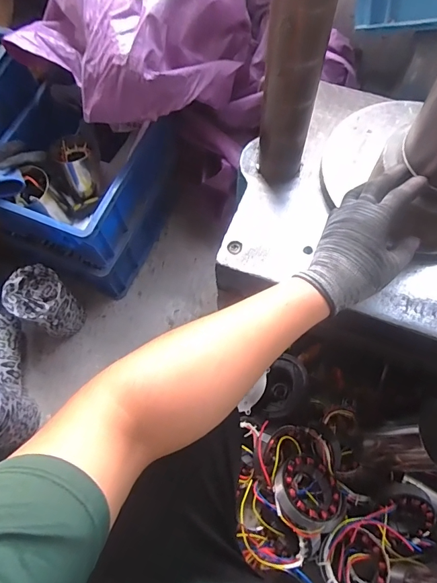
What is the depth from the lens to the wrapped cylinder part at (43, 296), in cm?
89.8
